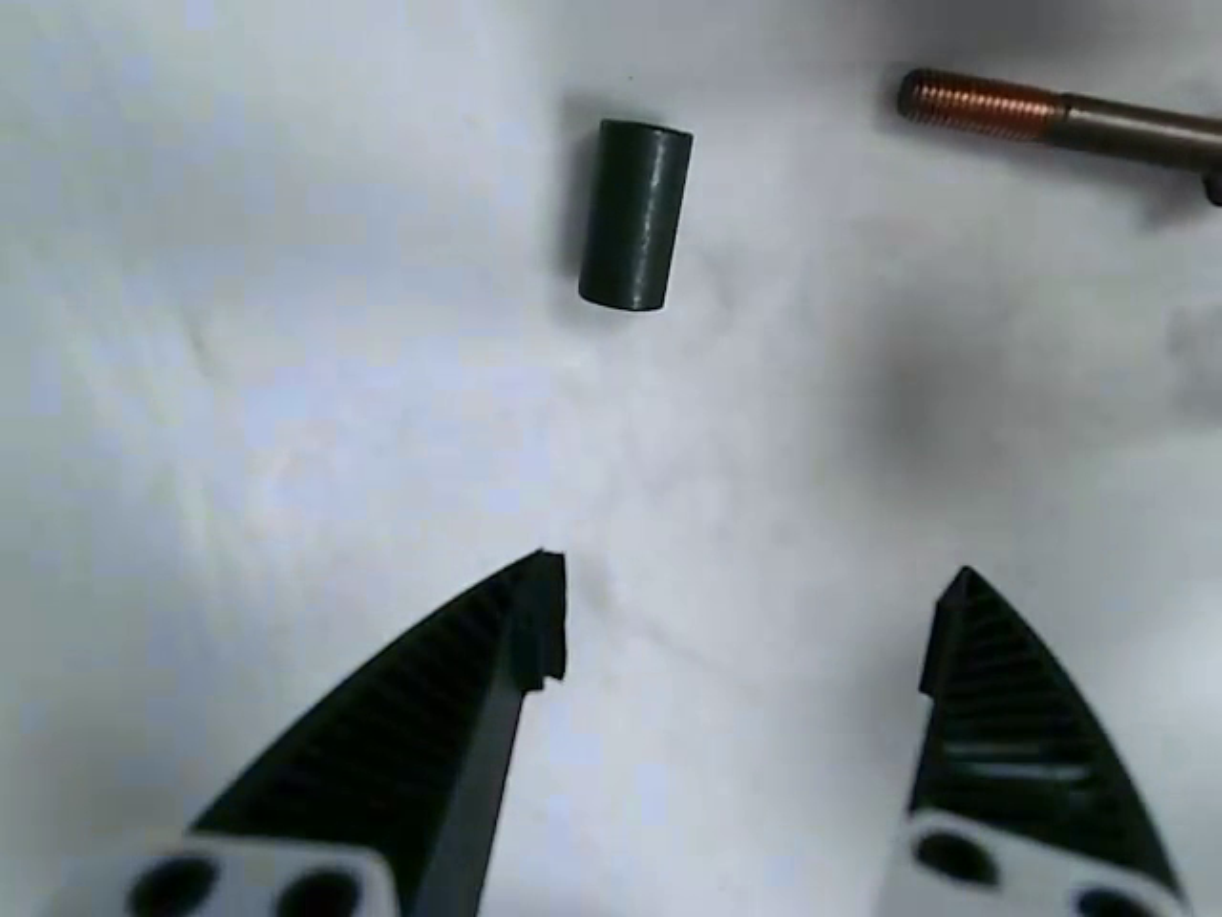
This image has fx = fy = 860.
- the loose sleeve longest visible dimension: 34 mm
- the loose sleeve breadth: 17 mm
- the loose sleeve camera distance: 163 mm
